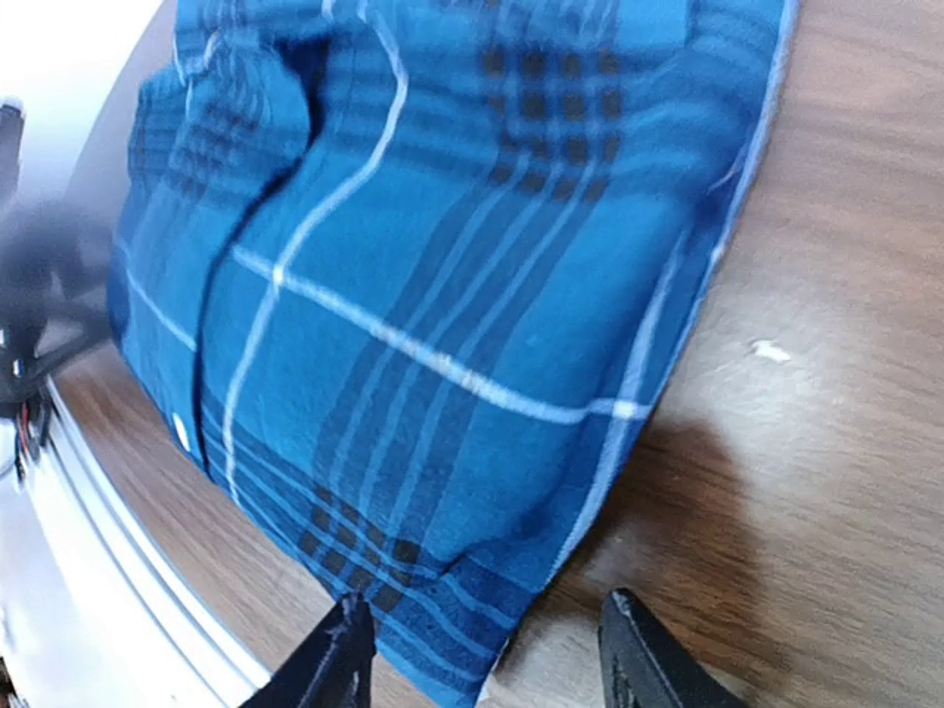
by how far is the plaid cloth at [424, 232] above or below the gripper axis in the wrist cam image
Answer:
65 mm up
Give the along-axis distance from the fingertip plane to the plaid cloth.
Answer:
61 mm
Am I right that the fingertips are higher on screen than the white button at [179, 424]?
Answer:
no
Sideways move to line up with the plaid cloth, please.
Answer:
16 mm left
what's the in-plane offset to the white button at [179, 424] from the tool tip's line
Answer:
109 mm left; 0 mm up
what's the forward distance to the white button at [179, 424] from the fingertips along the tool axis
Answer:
70 mm
